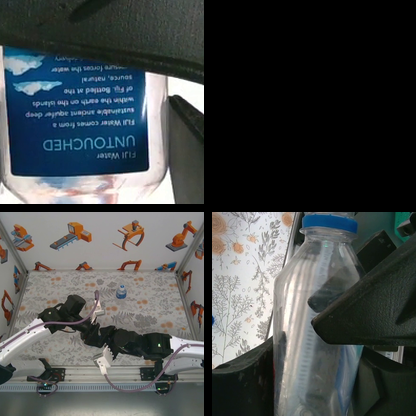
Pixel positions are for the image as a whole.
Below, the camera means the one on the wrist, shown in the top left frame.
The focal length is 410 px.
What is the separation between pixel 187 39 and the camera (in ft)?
0.358

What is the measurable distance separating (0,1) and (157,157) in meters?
0.065

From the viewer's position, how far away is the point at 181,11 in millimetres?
106

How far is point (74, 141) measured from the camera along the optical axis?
12.7 cm

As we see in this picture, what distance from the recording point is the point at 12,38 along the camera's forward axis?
0.109 meters

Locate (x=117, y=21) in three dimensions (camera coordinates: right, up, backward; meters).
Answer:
(0.004, 0.021, -0.109)

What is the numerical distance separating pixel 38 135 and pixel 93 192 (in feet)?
0.081

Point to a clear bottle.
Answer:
[77,111]

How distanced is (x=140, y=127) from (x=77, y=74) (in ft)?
0.080

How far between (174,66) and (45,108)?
0.041m

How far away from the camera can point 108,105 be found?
0.402 feet

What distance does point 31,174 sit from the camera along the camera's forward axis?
12.9 centimetres

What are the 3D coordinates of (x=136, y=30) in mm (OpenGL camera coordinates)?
(9, 19, -109)

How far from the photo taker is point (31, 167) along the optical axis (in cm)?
12.9

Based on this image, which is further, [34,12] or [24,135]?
[24,135]

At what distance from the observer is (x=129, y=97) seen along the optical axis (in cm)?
12.2
